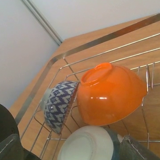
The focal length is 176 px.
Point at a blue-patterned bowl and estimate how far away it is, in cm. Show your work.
Position in the image: (60, 103)
Edge pixels: (47, 125), (65, 81)
Apparent size = √((65 - 47)² + (125 - 81)²) = 48 px
Physical size ≈ 9.0 cm
Depth = focal length · physical size / apparent size = 176 · 9.0 / 48 = 33.0 cm
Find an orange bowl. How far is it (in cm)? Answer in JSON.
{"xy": [109, 94], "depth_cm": 24.3}
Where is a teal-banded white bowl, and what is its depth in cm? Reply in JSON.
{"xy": [84, 159], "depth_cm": 21.2}
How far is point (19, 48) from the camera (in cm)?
78.3
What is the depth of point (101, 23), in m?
0.667
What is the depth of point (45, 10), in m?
0.782
